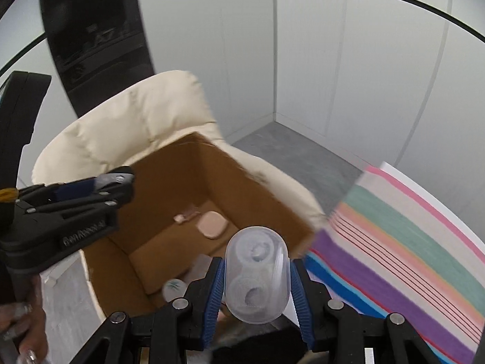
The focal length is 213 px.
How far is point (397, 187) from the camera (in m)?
0.512
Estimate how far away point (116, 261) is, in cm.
35.3
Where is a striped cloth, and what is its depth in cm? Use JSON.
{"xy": [409, 248], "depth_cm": 40.7}
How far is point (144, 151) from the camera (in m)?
0.511
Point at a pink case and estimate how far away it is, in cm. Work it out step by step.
Pixel: (214, 224)
Edges: (203, 235), (220, 214)
Apparent span = √((220 - 203)² + (235 - 214)²) = 27 px
Physical span ≈ 6.4 cm
Depth = focal length · physical span / apparent span = 213 · 6.4 / 27 = 50.5 cm
